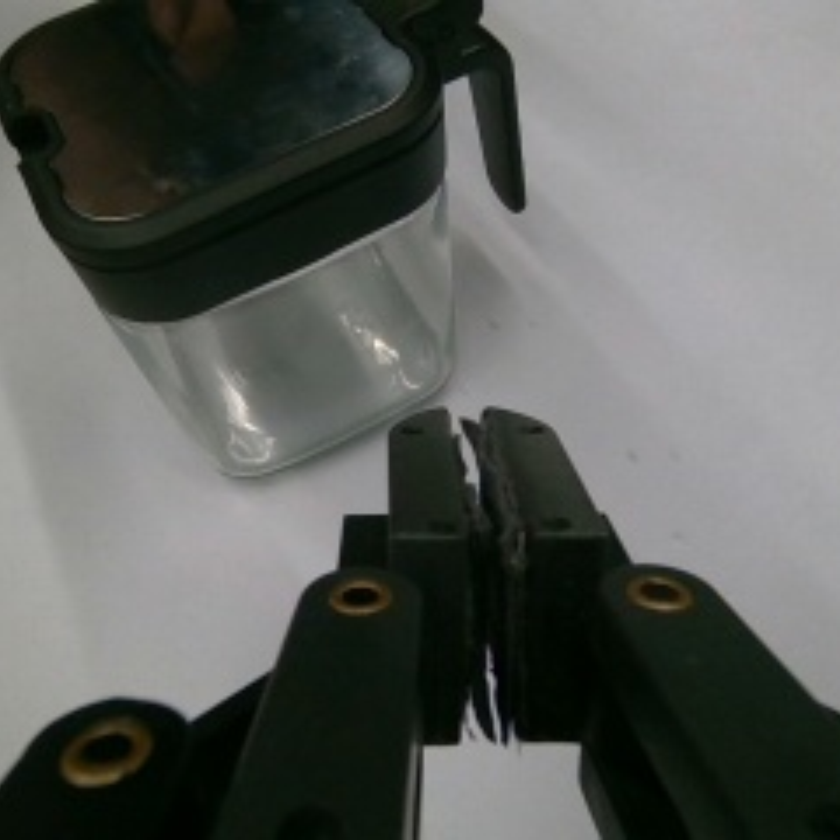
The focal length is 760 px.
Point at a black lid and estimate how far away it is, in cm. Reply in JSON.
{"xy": [225, 124], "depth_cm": 12.8}
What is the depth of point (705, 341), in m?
0.202
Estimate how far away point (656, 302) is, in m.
0.210
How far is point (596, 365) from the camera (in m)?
0.201
